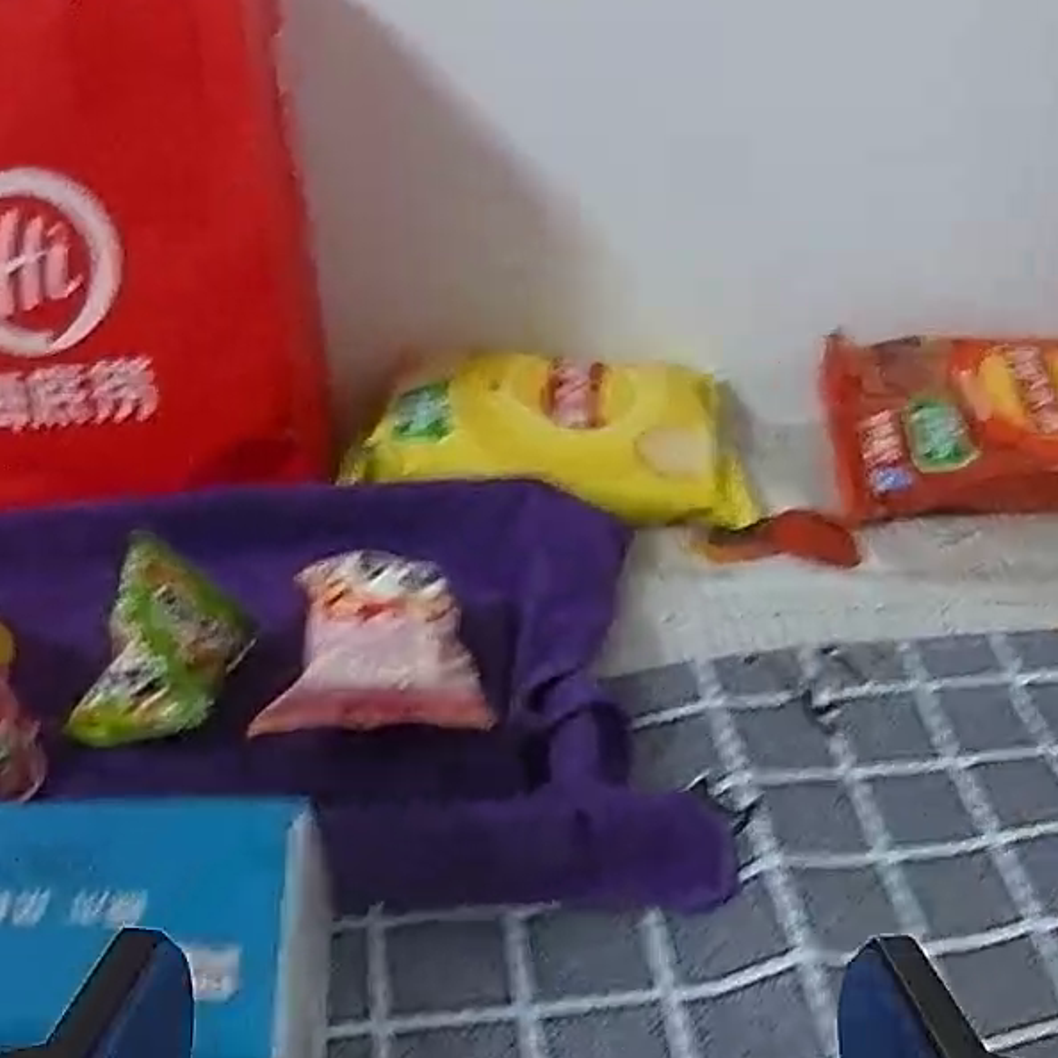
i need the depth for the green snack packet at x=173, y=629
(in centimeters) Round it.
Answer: It's about 38 cm away.
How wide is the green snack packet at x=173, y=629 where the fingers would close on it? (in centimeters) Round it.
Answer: It measures about 4 cm.
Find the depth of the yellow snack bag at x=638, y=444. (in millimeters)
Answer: About 504 mm.
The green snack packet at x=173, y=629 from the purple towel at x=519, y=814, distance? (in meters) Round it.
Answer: I get 0.15 m.
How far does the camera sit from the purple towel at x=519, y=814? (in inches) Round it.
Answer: Approximately 13 in.
